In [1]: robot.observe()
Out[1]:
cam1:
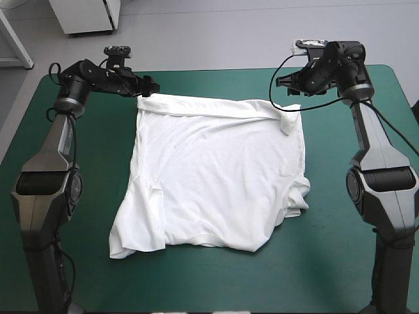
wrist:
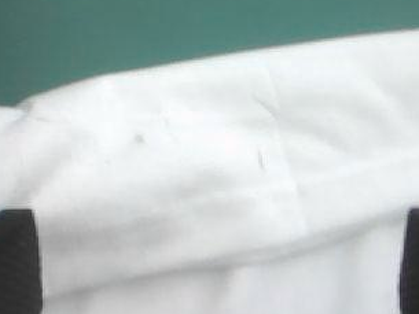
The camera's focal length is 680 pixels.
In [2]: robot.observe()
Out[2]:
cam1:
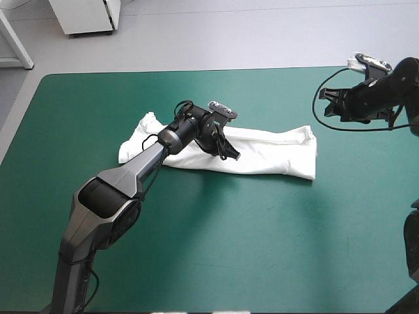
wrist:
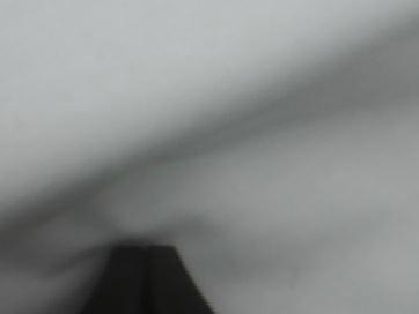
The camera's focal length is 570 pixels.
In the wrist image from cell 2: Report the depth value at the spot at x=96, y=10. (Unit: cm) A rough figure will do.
The spot at x=96, y=10 sits about 10 cm away.
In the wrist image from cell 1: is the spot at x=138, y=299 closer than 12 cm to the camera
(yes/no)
No.
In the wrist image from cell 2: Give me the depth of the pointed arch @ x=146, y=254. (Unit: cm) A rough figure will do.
The depth is 11 cm.
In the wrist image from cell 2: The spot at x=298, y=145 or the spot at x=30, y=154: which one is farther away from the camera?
The spot at x=298, y=145.
